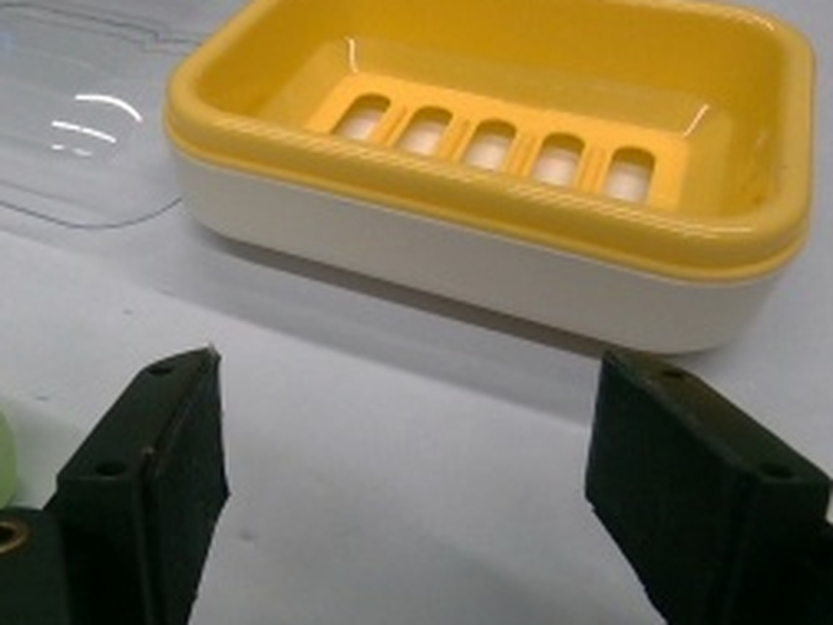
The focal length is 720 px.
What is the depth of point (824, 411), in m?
0.139
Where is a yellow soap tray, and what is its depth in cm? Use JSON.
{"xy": [520, 143], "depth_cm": 18.3}
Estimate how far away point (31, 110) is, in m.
0.215
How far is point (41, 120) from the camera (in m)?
0.211
